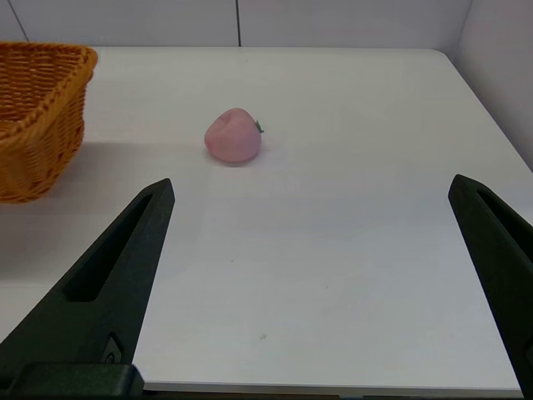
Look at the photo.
Give your best guess for how wide the pale-pink peach located at 233,137 is. (in inches) Answer in a sentence. The span of the pale-pink peach located at 233,137 from edge to edge is 2.4 inches.
Guess how far the pale-pink peach located at 233,137 is from the lens. (in inches) Answer in a sentence. The camera sees the pale-pink peach located at 233,137 at a depth of 15.9 inches.
Give an estimate of the distance between the pale-pink peach located at 233,137 and the orange-brown woven basket located at 1,88. (in inches) Answer in a sentence. Going straight from the pale-pink peach located at 233,137 to the orange-brown woven basket located at 1,88 covers 11.0 inches.
Find the distance between the orange-brown woven basket located at 1,88 and the camera. (in inches) Answer in a sentence. Relative to the camera, the orange-brown woven basket located at 1,88 sits at a depth of 16.4 inches.
